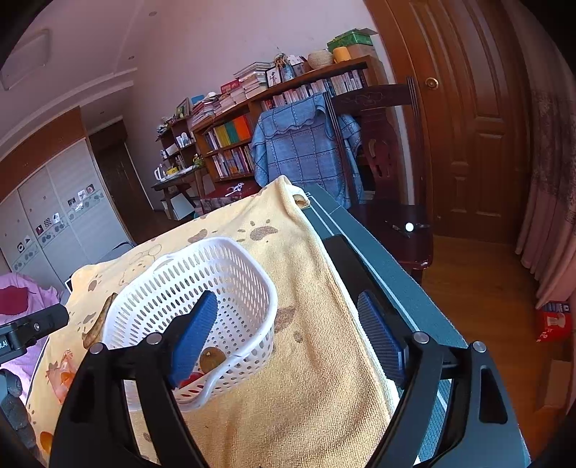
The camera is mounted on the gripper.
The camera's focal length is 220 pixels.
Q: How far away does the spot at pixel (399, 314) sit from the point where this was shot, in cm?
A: 17.3
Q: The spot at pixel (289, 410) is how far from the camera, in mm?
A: 127
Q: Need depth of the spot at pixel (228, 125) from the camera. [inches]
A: 62.9
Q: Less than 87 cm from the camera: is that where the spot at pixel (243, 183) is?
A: No
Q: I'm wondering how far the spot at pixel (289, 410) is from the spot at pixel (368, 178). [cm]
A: 103.5
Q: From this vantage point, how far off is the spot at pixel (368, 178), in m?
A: 0.991
